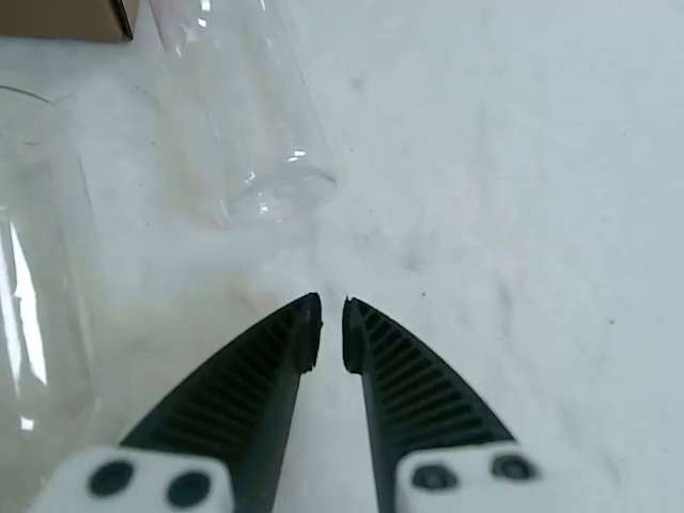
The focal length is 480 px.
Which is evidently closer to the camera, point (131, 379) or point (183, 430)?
point (183, 430)

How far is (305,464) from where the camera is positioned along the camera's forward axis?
14.8 cm

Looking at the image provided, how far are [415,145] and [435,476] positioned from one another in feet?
0.465

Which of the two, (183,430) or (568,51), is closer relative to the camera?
(183,430)

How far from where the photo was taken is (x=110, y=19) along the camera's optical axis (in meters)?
0.169

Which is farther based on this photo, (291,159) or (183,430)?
(291,159)

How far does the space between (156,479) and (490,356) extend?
0.404ft

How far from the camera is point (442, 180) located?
18.9cm

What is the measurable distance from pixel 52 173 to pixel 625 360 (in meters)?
0.214

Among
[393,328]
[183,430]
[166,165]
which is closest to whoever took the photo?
[183,430]

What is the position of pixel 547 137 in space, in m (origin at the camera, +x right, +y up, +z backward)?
(0.083, 0.051, -0.205)

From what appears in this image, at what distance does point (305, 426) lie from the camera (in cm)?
15.2

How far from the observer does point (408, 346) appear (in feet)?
0.385

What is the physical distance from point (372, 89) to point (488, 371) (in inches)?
4.71

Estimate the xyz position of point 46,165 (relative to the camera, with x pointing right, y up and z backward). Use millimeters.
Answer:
(-105, 32, -167)

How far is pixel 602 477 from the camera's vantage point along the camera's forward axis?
16.0 cm

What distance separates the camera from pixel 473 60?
0.698 feet

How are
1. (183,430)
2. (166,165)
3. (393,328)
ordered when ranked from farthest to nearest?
(166,165) > (393,328) > (183,430)

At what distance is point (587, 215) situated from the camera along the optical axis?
19.5 centimetres

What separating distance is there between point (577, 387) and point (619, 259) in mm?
56

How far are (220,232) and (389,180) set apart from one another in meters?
0.066

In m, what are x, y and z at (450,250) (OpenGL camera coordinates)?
(0.037, 0.002, -0.179)

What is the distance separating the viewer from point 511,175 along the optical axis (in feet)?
0.638
